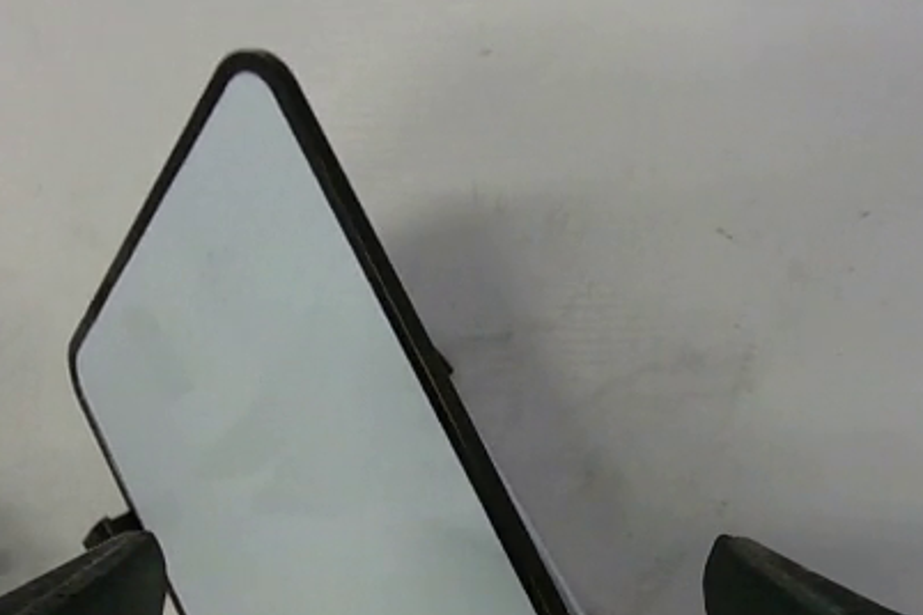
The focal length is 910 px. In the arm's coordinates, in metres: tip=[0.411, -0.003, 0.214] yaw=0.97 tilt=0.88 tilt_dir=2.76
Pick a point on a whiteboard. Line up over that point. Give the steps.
Whiteboard: at (375, 613)
Going straight down, the gripper lands at: (482, 504)
Offset right in the picture ≈ -0.038 m
Offset up in the picture ≈ -0.035 m
Picture right, in the arm's axes = (cos(yaw), sin(yaw)) = (cos(0.97), sin(0.97)) = (0.565, 0.825)
Picture up, in the arm's axes = (-sin(yaw), cos(yaw)) = (-0.825, 0.565)
Move = offset right * picture right + offset up * picture up = -0.038 * (0.565, 0.825) + (-0.035) * (-0.825, 0.565) = (0.007, -0.051) m
Target = tip + move = (0.411, -0.003) + (0.007, -0.051) = (0.418, -0.054) m
Distance to move = sqrt(0.007^2 + (-0.051)^2) = 0.051 m
Already lined up (within 0.02 m)? 0.051 >= 0.02, so no
